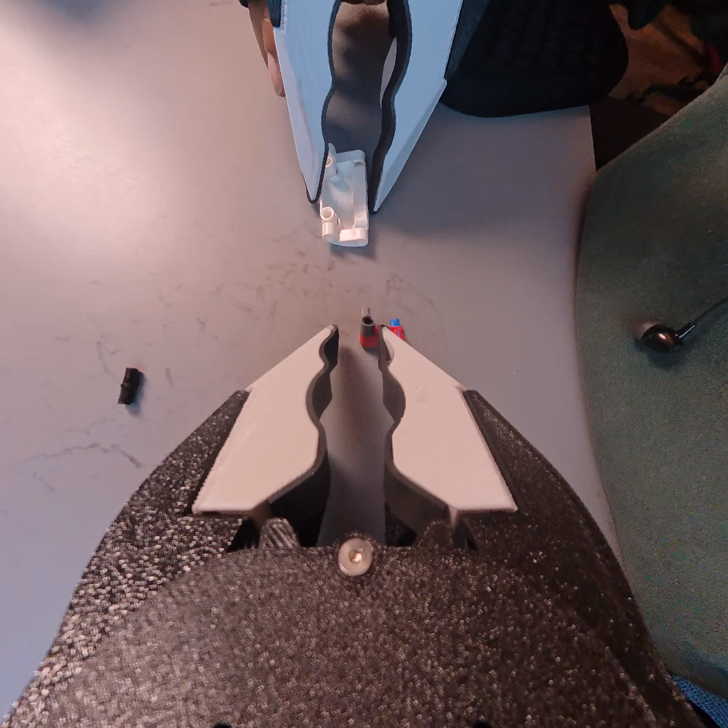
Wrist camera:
Which one's further back, the green chair seat at pixel (661, 394) or the small black pin at pixel (129, 386)? Answer: green chair seat
Could you check if the spot at pixel (416, 660) is closer to the camera than 20 mm? Yes or no? Answer: no
Has the spot at pixel (150, 264) got more than 80 mm of space between it and the camera? Yes or no? Answer: yes
Give me the depth of the black earbud at pixel (656, 339). Use millimetres. Number only. Answer: 156
Is the spot at pixel (575, 75) farther from the camera than the spot at pixel (85, 472), or is it the other way around? Answer: spot at pixel (575, 75)
The spot at pixel (215, 100) or the spot at pixel (138, 435), farther from camera? Answer: spot at pixel (215, 100)
Work out how far the spot at pixel (465, 81) is from the camera's viewpoint. Use millimetres. Number only. Answer: 194
